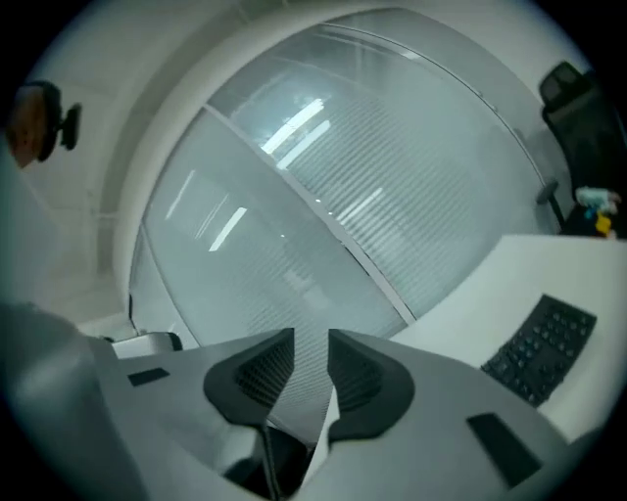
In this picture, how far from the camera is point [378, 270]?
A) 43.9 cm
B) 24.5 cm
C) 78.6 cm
A
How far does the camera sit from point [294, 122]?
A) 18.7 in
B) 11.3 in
A
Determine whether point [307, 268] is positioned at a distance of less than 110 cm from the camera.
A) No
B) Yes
B
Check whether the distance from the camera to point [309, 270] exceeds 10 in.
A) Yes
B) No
A
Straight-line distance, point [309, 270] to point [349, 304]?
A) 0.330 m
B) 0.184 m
B
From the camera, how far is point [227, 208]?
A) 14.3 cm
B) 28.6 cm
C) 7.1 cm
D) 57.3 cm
D
